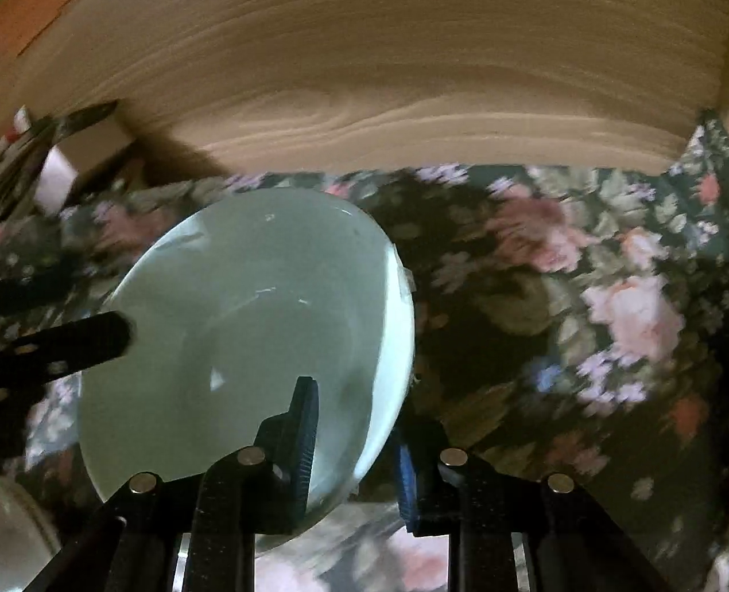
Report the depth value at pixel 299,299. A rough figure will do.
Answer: 16 cm
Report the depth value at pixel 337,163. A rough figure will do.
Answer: 24 cm
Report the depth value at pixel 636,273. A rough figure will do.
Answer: 15 cm
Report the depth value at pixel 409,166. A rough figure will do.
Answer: 23 cm
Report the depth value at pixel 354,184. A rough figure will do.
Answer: 23 cm
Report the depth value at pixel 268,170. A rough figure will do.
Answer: 25 cm
